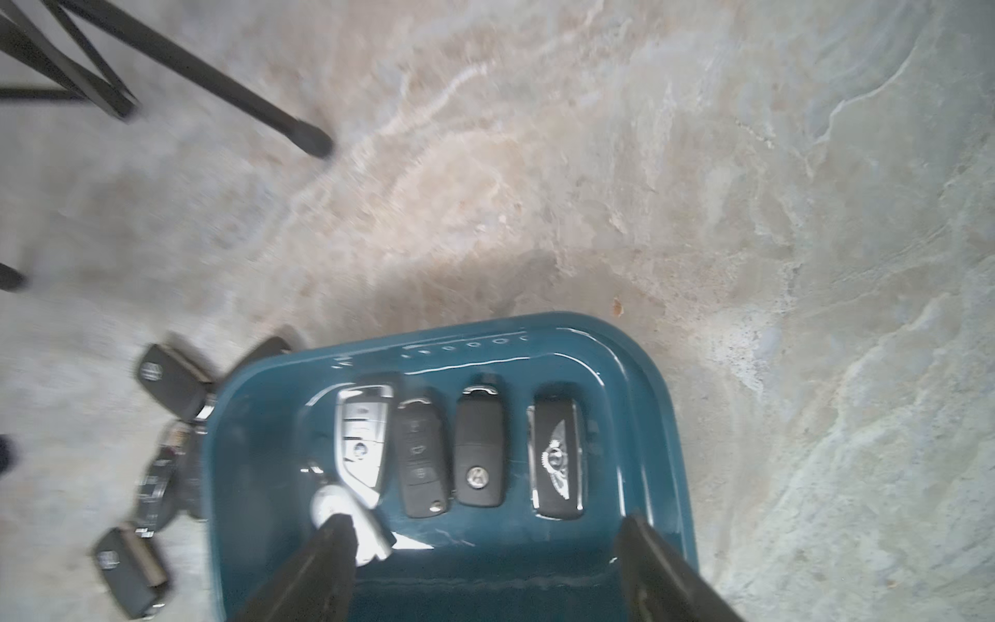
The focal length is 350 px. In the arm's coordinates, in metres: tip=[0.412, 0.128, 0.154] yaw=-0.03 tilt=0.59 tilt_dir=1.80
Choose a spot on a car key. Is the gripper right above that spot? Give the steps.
Car key: pixel (478, 456)
Spot straight below the gripper: (522, 431)
Gap right in the image ~ -0.026 m
Gap up in the image ~ -0.013 m
Image right, in the arm's axes = (cos(yaw), sin(yaw)) = (cos(-0.03), sin(-0.03)) = (1.000, -0.030)
Image up, in the arm's axes = (-sin(yaw), cos(yaw)) = (0.030, 1.000)
Move = gap right * image right + gap up * image up = -0.026 * (1.000, -0.030) + (-0.013) * (0.030, 1.000) = (-0.026, -0.012) m
New position = tip + move = (0.412, 0.128) + (-0.026, -0.012) = (0.386, 0.116) m
Distance to move = sqrt((-0.026)**2 + (-0.012)**2) = 0.029 m
Lined up (within 0.02 m)? 0.029 >= 0.02, so no
